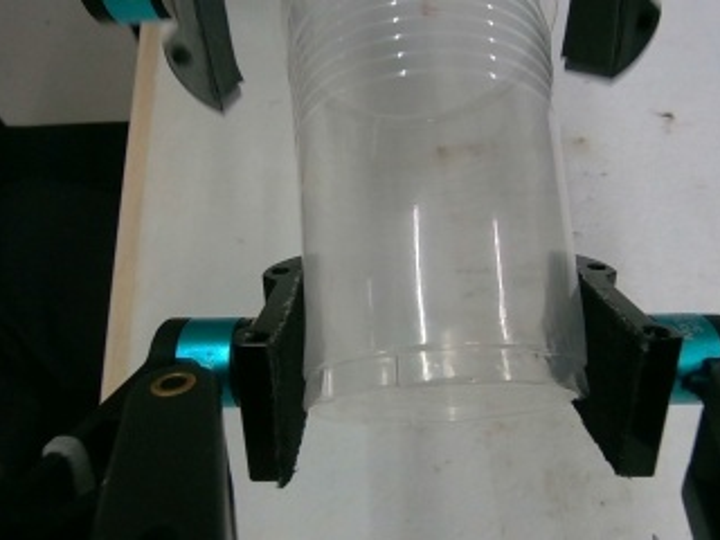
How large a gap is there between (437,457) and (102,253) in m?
0.306

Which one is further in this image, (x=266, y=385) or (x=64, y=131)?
(x=64, y=131)

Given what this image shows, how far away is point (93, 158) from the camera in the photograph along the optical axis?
1.576 ft

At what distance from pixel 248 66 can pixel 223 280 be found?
121mm

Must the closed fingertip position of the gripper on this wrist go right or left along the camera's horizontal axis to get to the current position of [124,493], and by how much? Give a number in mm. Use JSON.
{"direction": "left", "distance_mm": 37}

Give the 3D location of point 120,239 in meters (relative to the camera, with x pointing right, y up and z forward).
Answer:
(-0.109, 0.014, 0.228)

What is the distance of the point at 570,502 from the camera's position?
17.9 centimetres

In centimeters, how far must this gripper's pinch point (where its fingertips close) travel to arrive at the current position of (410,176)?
4.4

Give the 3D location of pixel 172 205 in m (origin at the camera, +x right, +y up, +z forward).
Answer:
(-0.087, 0.030, 0.232)

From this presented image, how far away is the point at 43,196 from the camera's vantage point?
0.393 m

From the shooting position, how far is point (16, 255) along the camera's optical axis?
36.6 cm

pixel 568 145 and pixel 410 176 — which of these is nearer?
pixel 410 176

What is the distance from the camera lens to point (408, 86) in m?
0.079

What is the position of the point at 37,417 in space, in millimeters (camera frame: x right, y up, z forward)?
(-210, -96, 326)

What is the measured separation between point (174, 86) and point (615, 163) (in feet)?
0.744

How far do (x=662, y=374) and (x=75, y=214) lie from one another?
0.420 meters

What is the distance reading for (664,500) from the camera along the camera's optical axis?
7.00 inches

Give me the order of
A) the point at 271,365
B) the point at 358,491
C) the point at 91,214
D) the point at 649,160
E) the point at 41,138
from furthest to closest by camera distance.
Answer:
the point at 41,138 → the point at 91,214 → the point at 649,160 → the point at 358,491 → the point at 271,365

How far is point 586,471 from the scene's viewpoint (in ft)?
0.599

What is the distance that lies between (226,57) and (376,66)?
4.3 cm

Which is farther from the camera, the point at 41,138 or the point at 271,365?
the point at 41,138

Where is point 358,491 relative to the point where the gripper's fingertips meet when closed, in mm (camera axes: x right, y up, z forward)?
(-14, -77, 71)

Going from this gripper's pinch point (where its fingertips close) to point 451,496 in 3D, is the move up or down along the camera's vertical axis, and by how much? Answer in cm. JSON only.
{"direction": "down", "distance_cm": 7.8}

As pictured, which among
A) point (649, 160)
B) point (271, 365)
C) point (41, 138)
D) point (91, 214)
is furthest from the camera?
point (41, 138)

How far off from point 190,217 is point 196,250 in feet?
0.059

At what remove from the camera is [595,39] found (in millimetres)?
100

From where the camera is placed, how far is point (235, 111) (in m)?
0.251
